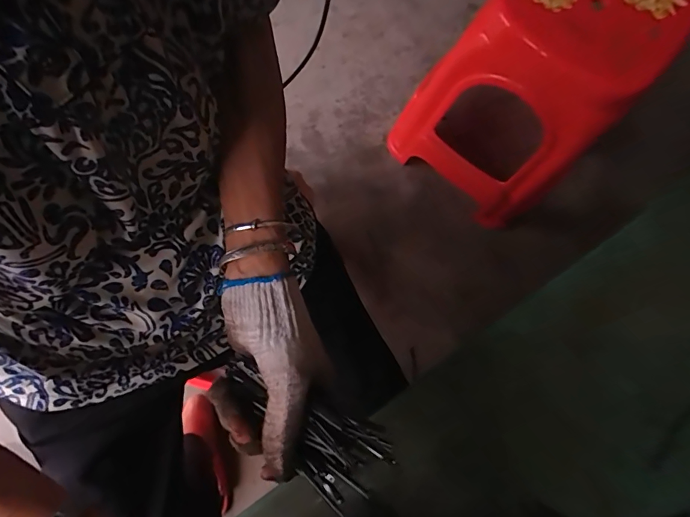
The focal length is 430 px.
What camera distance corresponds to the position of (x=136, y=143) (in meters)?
0.250

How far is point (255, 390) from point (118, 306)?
0.430ft

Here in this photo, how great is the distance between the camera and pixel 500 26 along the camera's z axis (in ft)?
2.289

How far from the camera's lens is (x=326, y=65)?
114.2 centimetres

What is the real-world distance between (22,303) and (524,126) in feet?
3.282

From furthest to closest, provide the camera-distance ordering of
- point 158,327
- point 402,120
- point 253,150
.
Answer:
point 402,120, point 158,327, point 253,150

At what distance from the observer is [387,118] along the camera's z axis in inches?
45.25

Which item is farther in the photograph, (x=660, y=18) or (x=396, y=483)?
(x=660, y=18)

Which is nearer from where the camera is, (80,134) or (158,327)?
(80,134)

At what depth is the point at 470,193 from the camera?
0.961 meters

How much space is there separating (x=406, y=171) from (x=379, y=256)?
23.4 centimetres

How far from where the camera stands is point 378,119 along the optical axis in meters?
1.146

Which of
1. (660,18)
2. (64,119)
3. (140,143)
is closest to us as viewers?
(64,119)

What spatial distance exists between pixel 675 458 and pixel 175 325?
0.475 metres

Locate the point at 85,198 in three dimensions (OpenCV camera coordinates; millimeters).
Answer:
(-168, -39, 259)

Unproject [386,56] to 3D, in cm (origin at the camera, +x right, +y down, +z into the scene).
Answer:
(11.2, -57.3, 120.1)

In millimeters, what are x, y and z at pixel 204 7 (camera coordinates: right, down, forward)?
(-85, -151, 243)

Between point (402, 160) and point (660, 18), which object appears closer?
point (660, 18)

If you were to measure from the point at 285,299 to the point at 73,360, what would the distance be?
0.238 metres

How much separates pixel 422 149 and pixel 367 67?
0.361 meters

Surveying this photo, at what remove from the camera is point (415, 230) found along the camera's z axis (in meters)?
1.067

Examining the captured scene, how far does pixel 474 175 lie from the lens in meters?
0.938

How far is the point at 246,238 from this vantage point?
1.012ft
